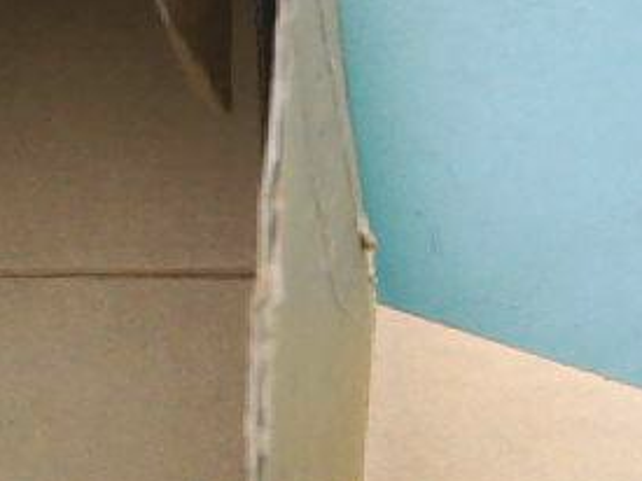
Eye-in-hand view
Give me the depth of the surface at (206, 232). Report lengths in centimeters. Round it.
It's roughly 31 centimeters from the lens.
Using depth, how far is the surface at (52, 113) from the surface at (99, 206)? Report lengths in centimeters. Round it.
About 3 centimeters, straight-line.
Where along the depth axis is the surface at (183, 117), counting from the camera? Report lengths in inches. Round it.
Roughly 12 inches from the viewpoint.
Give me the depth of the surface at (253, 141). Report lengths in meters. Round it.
Maybe 0.31 meters.
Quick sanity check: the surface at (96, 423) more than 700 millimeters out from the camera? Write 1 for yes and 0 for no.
0
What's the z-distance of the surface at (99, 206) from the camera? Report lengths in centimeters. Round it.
Roughly 31 centimeters from the viewpoint.
